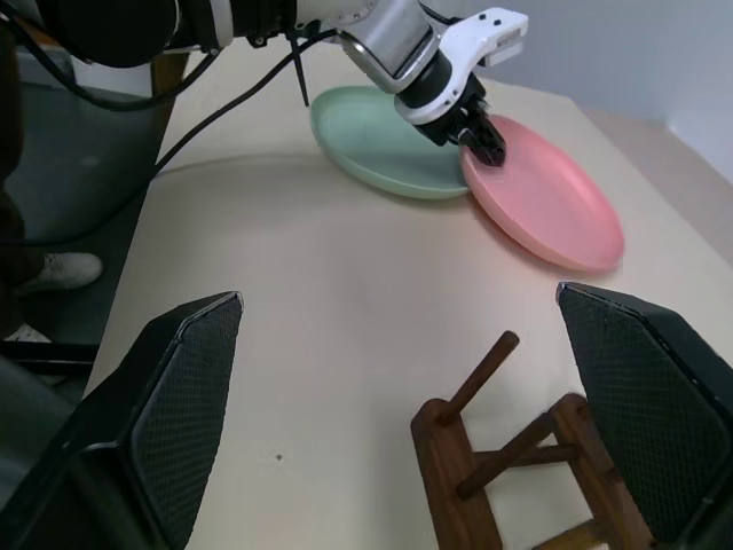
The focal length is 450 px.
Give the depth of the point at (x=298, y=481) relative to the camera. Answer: Approximately 21.8 cm.
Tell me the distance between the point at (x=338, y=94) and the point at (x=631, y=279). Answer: Approximately 34.0 cm.
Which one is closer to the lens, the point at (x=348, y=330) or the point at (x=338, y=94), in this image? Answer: The point at (x=348, y=330).
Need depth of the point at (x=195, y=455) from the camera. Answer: Approximately 7.3 cm.
